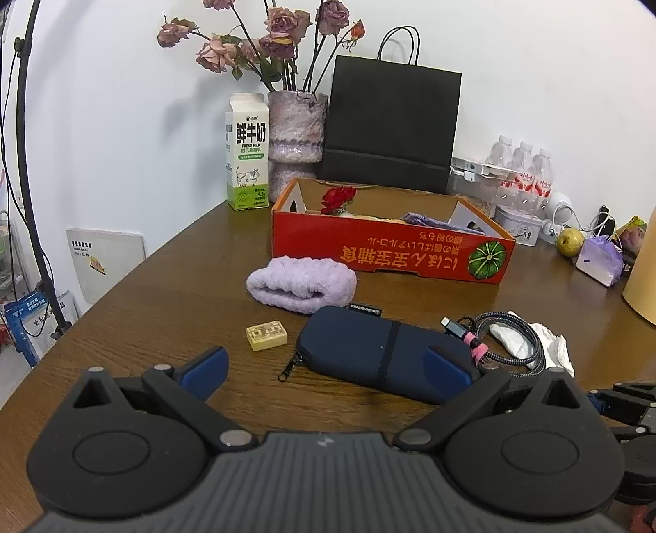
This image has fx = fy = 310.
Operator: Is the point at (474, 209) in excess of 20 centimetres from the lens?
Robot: yes
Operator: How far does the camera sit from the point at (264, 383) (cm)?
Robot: 22
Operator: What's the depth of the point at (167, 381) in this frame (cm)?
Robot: 8
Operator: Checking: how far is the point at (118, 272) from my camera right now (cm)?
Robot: 89
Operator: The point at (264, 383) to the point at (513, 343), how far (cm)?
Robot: 24
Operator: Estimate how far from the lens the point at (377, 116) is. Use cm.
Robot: 53
